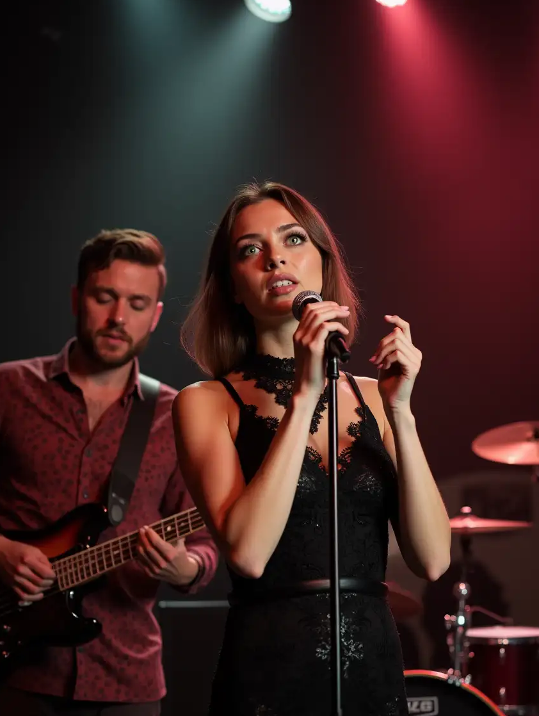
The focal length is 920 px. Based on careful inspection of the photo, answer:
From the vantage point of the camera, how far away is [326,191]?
475 centimetres

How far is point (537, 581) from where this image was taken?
479 centimetres

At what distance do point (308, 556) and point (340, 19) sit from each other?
3.87m

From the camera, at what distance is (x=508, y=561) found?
189 inches

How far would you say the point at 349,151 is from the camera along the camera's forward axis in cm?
478

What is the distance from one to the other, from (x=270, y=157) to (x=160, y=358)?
1.19 metres

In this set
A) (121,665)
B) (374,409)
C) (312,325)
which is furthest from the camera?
(121,665)

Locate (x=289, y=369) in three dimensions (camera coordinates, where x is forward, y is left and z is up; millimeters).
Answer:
(1819, -40, -22)

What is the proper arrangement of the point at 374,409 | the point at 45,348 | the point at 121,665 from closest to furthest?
1. the point at 374,409
2. the point at 121,665
3. the point at 45,348

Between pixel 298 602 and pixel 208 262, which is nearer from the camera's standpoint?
pixel 298 602

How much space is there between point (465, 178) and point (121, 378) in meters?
2.52

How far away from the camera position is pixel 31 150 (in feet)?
14.6

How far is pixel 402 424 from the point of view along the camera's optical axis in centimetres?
161

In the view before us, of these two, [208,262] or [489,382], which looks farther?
[489,382]

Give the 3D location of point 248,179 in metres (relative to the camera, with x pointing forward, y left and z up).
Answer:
(4.63, 0.10, 0.90)

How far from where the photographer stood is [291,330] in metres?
1.83

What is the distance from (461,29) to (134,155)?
183 cm

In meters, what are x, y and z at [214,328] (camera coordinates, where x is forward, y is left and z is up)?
(1.94, 0.12, 0.06)

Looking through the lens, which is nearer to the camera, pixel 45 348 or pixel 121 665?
pixel 121 665

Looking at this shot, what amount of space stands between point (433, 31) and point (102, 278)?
2.65 meters

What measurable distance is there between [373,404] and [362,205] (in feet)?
10.1

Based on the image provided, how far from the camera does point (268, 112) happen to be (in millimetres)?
4762

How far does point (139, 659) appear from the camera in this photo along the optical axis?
2.68 metres
